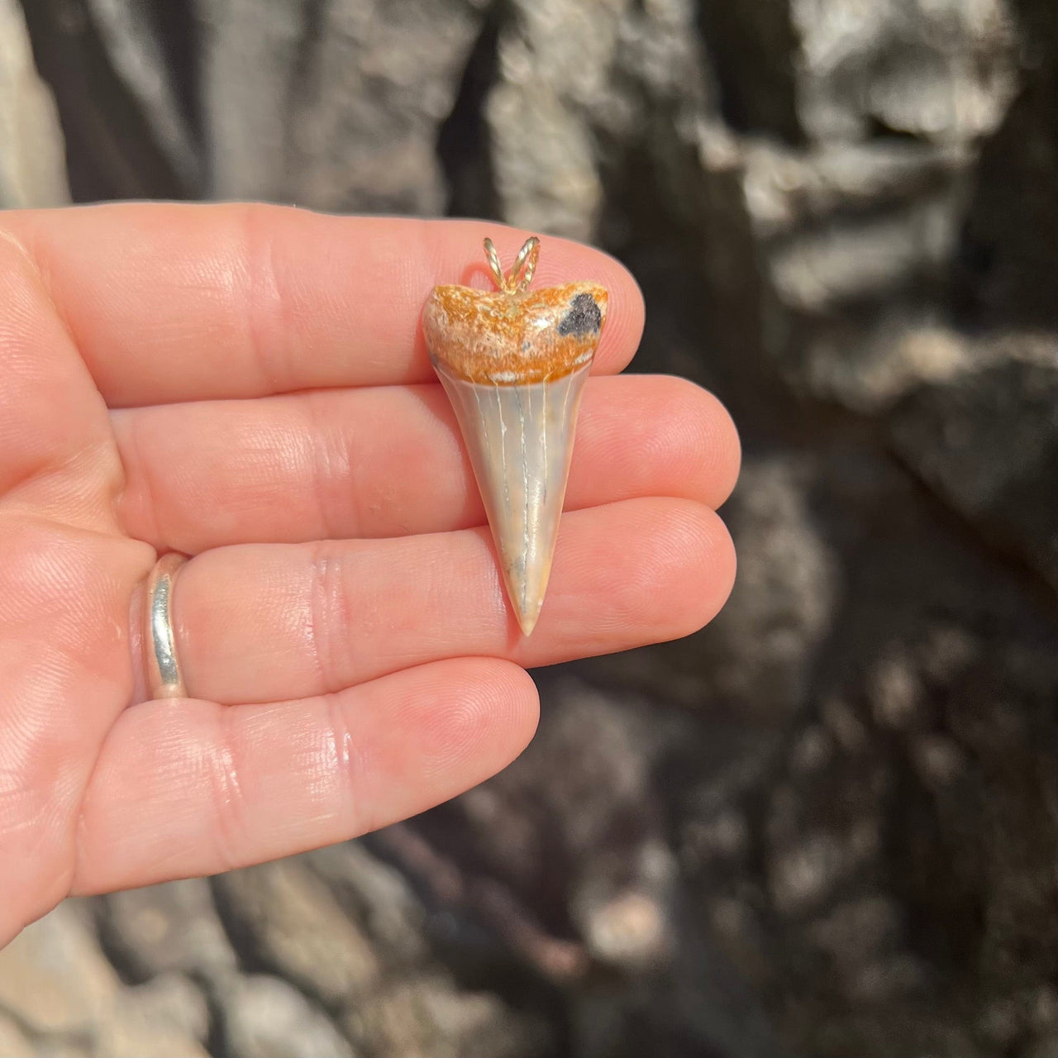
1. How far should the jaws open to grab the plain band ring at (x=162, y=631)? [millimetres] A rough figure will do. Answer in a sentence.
Measured across, the plain band ring at (x=162, y=631) comes to 4 millimeters.
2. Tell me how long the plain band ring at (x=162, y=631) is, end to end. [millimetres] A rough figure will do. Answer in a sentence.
A ruler laid along the plain band ring at (x=162, y=631) would read about 19 millimeters.
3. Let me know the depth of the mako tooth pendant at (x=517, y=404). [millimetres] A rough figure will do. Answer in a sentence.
The distance from the camera to the mako tooth pendant at (x=517, y=404) is 187 millimeters.
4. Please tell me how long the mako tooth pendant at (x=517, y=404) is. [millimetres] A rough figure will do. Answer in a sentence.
The span of the mako tooth pendant at (x=517, y=404) along its longest direction is 52 millimeters.
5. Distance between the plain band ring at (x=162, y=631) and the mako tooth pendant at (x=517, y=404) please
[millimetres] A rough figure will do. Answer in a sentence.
The straight-line distance between the plain band ring at (x=162, y=631) and the mako tooth pendant at (x=517, y=404) is 55 millimeters.
